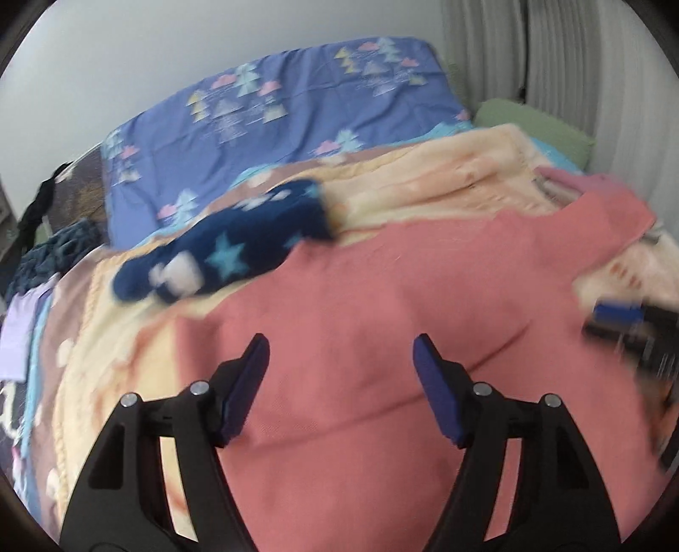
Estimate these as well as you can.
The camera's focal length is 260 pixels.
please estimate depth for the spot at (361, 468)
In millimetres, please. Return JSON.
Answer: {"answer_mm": 146}
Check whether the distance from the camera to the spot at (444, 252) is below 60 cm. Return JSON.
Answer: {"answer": true}
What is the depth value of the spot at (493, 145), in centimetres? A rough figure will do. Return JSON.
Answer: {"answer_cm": 51}
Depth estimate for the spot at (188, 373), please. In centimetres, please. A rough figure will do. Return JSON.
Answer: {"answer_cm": 21}
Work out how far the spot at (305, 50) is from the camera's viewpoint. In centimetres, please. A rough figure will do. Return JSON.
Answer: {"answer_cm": 73}
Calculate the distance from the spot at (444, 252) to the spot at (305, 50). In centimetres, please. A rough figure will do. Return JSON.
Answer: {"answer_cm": 98}
